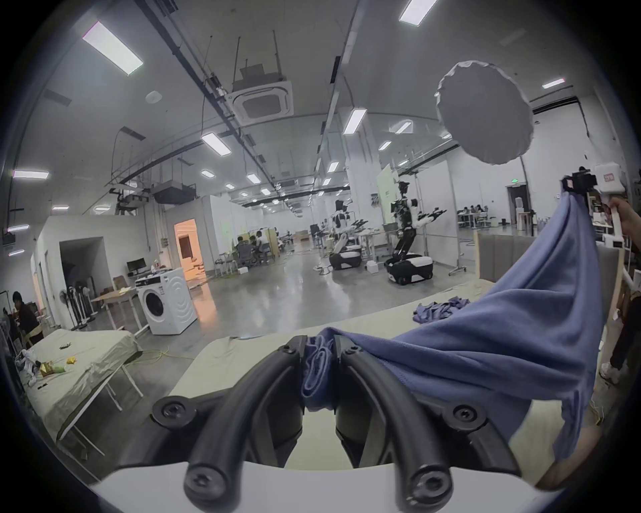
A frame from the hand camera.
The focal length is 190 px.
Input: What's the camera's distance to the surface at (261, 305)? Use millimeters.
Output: 2905 millimeters
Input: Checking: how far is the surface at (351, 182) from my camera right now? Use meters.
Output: 6.238 meters
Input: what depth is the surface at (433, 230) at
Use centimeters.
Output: 314.6 centimeters
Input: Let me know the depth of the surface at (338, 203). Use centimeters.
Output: 428.4 centimeters
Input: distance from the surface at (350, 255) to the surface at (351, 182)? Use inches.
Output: 128.4 inches
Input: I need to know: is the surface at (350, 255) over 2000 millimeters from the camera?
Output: Yep
